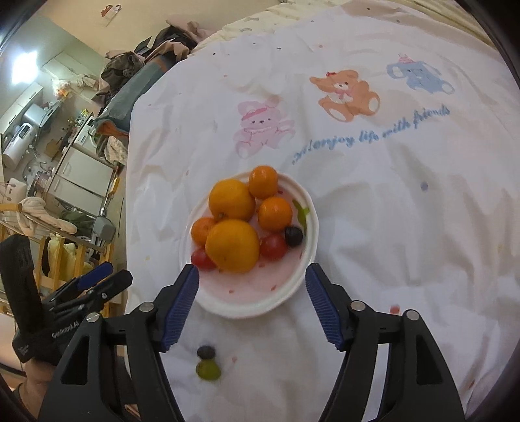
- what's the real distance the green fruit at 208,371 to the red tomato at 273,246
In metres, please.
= 0.179
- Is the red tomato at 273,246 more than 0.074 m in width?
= No.
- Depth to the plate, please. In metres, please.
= 0.237
